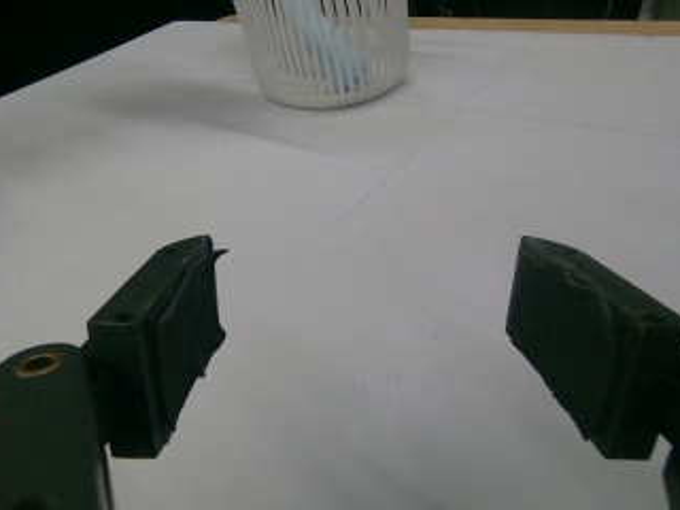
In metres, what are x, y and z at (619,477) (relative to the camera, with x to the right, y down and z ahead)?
(0.078, 0.062, 0.130)

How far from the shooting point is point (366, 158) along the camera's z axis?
279mm

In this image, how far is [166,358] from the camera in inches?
2.85

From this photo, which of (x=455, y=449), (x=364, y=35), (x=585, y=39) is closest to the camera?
(x=455, y=449)

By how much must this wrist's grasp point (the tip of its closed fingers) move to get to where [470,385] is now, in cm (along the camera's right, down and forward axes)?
(3.8, 3.8, 4.4)

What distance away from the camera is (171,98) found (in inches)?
16.32

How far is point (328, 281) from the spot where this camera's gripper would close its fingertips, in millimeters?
93

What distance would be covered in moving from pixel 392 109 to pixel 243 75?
18.1cm

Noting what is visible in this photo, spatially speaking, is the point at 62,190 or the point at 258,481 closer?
the point at 258,481

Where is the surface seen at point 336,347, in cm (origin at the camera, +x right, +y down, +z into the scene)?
(-0.1, 3.5, 17.7)

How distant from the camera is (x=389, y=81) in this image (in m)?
0.336

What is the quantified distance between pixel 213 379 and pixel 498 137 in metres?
0.207

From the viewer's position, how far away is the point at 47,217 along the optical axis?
28.6 centimetres

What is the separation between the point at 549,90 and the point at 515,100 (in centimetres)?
2.6

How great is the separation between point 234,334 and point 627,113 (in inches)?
9.85

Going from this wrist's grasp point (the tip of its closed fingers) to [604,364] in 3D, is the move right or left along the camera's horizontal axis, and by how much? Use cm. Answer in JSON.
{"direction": "right", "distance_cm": 3.8}

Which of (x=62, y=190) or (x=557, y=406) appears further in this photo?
(x=62, y=190)

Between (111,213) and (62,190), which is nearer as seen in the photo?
(111,213)

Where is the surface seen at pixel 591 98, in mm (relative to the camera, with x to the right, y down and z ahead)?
(156, -97, 290)

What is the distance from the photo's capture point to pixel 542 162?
9.72 inches

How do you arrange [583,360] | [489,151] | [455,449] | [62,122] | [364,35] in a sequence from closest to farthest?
[583,360] < [455,449] < [489,151] < [364,35] < [62,122]

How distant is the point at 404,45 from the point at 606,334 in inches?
11.95

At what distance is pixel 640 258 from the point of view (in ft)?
0.613

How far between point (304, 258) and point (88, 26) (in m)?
0.770

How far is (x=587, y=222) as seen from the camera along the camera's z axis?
207mm

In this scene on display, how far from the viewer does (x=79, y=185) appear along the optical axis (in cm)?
31.2

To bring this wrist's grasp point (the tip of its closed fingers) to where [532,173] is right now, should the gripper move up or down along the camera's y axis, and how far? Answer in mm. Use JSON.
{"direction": "up", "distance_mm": 49}
